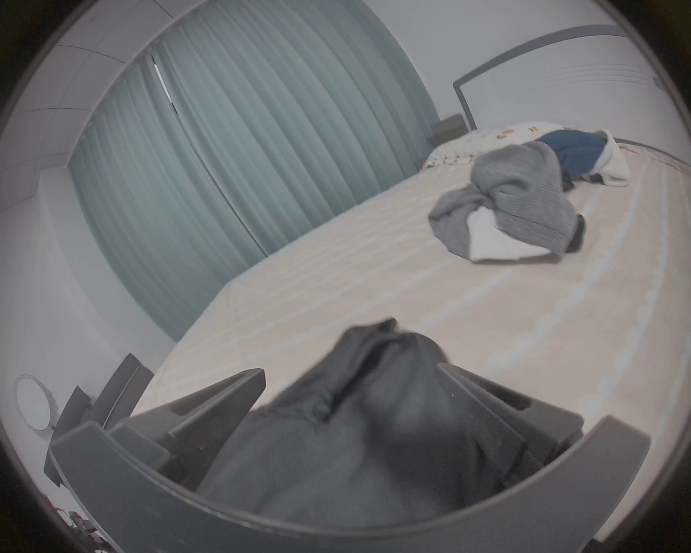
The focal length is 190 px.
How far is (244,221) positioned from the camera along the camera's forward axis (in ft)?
4.015

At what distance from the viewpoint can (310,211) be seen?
1.251m

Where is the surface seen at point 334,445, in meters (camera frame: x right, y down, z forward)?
(-0.008, 0.121, 0.106)

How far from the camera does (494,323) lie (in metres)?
0.144

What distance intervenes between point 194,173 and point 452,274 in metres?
1.659

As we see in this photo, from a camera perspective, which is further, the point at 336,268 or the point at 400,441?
the point at 336,268

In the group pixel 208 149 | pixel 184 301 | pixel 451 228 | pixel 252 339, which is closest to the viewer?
pixel 451 228

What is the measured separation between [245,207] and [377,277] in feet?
4.132

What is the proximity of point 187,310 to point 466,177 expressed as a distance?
234.6cm

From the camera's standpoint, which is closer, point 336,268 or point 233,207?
point 336,268

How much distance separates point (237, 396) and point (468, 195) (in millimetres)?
349

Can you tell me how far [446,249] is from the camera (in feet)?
0.894

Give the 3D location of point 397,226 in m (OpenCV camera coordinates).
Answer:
(0.132, -0.127, 0.452)

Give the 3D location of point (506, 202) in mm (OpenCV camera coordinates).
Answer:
(181, -84, 160)

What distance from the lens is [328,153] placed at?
1104 millimetres

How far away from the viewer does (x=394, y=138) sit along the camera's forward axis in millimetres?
1126

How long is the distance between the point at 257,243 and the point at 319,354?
1289 millimetres

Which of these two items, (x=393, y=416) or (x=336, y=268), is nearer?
(x=393, y=416)

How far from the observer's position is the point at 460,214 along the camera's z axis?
0.820ft

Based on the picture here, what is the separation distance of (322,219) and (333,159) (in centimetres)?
42.0

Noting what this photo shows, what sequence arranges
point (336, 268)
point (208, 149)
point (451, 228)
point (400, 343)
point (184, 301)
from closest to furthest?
point (400, 343) → point (451, 228) → point (336, 268) → point (208, 149) → point (184, 301)

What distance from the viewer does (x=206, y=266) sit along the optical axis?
1347mm

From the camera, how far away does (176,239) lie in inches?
47.84
